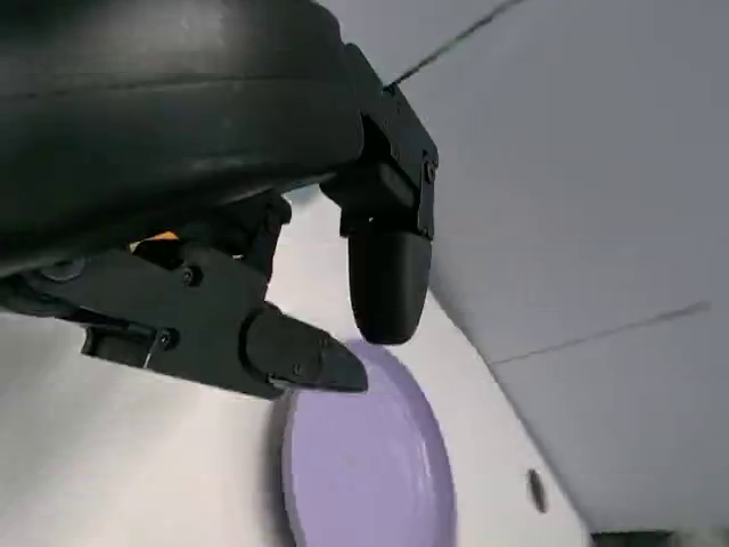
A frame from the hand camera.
camera-to-point at <499, 31> distance:
0.43 meters
camera-to-point at <653, 178> distance:
0.43 meters
camera-to-point at <99, 520> distance:
0.18 meters
camera-to-point at <581, 302> distance:
0.51 meters
camera-to-point at <211, 438> distance:
0.24 meters
camera-to-point at <587, 55> distance:
0.41 meters
measured depth of the point at <149, 523>:
0.20 meters
the point at <653, 178> distance from the point at <499, 31>:
0.21 meters
